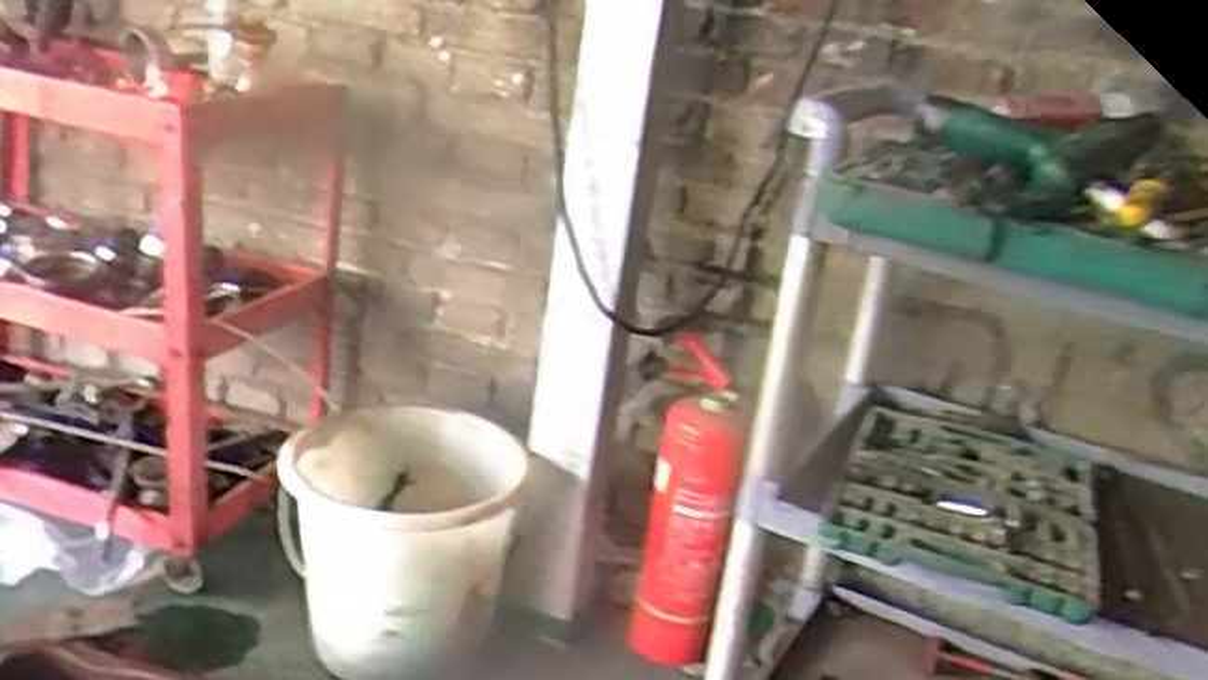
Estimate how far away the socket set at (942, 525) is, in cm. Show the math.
Opposite edges: (822, 510), (1101, 596)
Physical size ≈ 32.4 cm
Size in pixels = sqrt((1101 - 822)^2 + (596 - 510)^2) = 292 px
Focal length ≈ 1080 px
Distance from the camera = focal length * physical size / size in pixels = 1080 * 32.4 / 292 = 119.8 cm
